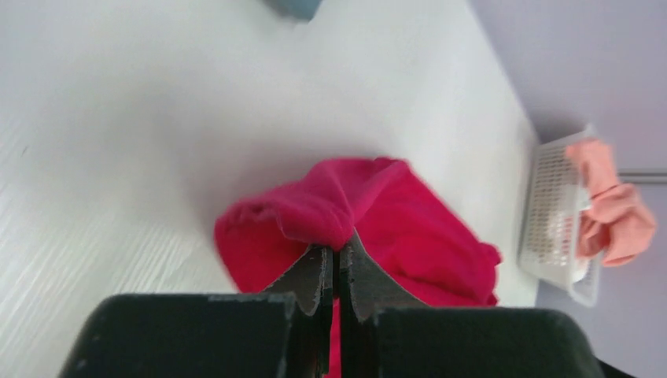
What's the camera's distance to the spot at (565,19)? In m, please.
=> 0.506 m
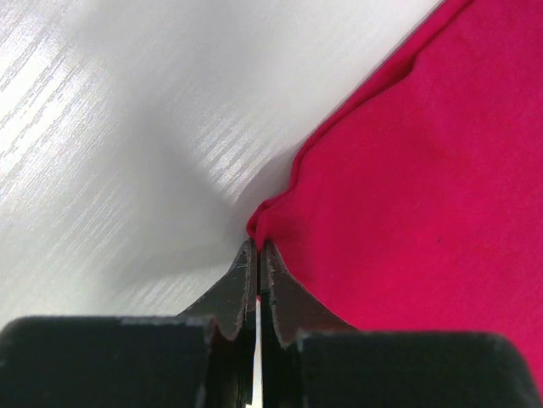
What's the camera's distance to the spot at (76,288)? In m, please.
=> 0.130 m
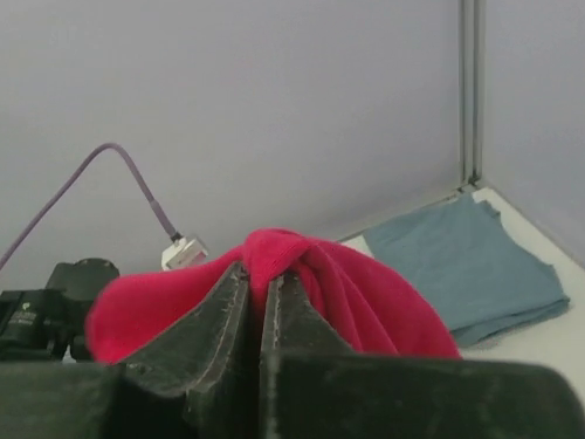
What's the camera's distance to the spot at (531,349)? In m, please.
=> 0.697 m
